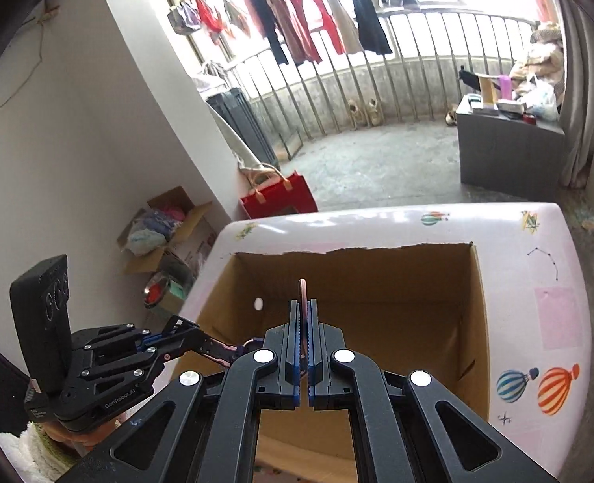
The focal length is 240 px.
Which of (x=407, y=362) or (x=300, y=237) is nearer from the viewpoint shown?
(x=407, y=362)

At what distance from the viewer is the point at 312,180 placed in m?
1.471

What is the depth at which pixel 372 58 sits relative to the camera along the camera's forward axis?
1346 mm

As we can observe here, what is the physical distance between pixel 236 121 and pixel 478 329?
1419mm

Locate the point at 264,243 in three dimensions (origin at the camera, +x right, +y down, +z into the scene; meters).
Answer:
(-0.063, 0.004, 0.470)

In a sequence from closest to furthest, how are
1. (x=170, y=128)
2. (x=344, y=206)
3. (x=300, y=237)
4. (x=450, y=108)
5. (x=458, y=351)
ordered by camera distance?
(x=458, y=351), (x=300, y=237), (x=170, y=128), (x=344, y=206), (x=450, y=108)

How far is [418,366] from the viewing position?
0.710 feet

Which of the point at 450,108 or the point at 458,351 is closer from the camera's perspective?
the point at 458,351

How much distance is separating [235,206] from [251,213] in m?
0.085

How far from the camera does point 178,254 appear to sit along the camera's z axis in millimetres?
976

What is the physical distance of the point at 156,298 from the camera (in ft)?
2.904

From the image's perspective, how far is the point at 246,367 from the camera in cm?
6.9

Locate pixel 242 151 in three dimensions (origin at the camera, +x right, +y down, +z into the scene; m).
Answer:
(-0.296, -0.484, 1.228)

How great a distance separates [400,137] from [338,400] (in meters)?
1.769

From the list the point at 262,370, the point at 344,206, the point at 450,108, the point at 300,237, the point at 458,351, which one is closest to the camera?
the point at 262,370

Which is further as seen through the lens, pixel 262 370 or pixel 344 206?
pixel 344 206

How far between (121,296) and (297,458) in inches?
48.83

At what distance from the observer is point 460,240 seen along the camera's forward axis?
0.306m

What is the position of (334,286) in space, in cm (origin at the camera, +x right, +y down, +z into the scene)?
(4.5, 5.4, 28.8)

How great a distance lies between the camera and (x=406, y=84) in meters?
1.413

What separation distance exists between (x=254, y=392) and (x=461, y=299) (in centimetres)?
26.5

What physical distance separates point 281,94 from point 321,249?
182.3 cm

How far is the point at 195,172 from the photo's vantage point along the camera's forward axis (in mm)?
945
